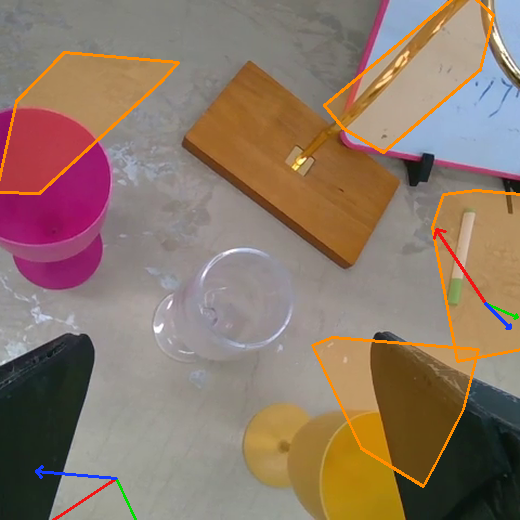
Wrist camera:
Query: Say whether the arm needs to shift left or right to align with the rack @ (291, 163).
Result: Right
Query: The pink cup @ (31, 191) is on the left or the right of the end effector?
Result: Left
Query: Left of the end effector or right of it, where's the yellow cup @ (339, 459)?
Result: Right
